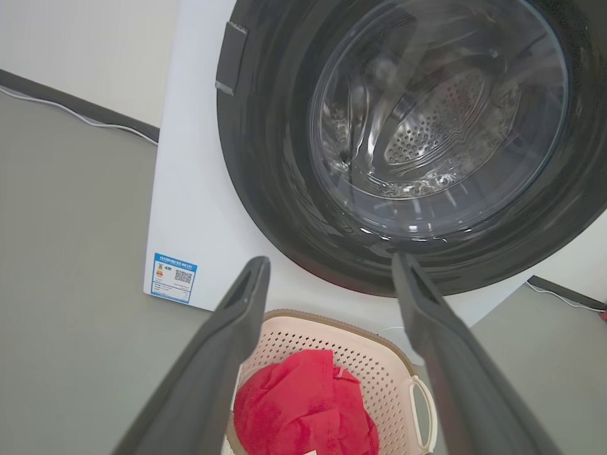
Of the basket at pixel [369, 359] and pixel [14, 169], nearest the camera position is the basket at pixel [369, 359].
